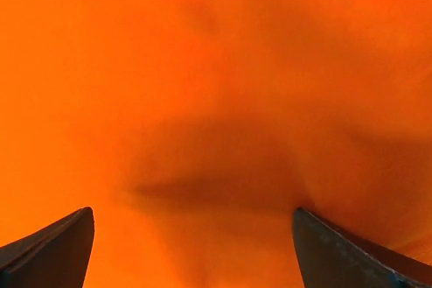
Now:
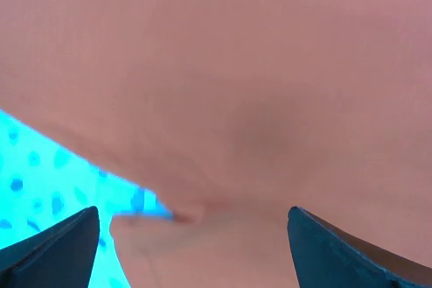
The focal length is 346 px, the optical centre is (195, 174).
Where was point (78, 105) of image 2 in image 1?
out of view
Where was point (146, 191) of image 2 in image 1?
out of view
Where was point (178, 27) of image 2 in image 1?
out of view
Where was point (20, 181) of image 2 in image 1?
out of view
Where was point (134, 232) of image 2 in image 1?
out of view
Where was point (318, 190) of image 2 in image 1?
out of view
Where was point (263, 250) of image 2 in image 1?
out of view
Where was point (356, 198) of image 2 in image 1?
out of view
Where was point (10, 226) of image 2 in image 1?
out of view
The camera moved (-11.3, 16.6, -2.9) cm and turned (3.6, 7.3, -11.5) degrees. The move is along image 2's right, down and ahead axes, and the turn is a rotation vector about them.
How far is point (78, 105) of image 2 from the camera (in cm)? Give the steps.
Match in image 1: out of view, so can't triangulate
Depth ≈ 25.5 cm
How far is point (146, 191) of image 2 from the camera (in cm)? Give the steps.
Match in image 1: out of view, so can't triangulate
Depth ≈ 26.2 cm
